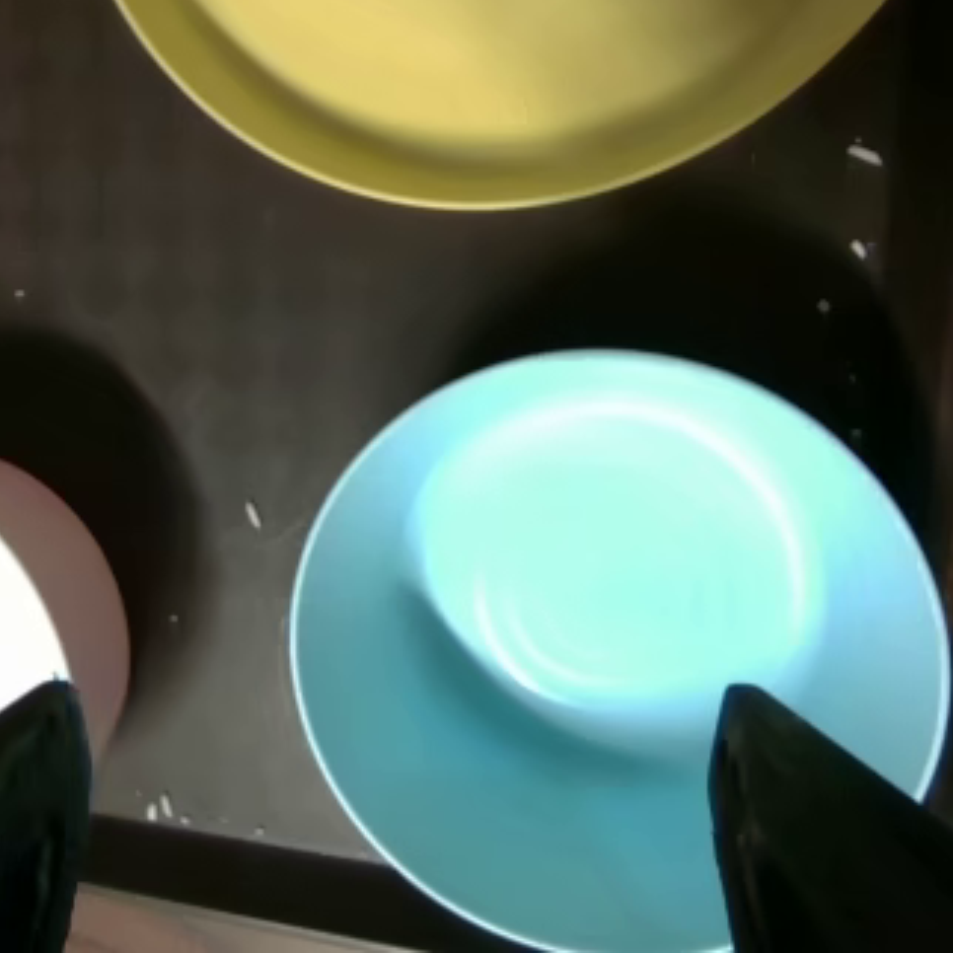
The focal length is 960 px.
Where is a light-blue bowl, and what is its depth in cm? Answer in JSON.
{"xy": [611, 543], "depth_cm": 21.8}
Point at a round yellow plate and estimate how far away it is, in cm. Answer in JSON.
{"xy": [477, 48], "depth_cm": 20.9}
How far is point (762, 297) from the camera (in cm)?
20.4
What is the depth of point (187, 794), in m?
0.26
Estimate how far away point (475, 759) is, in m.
0.22
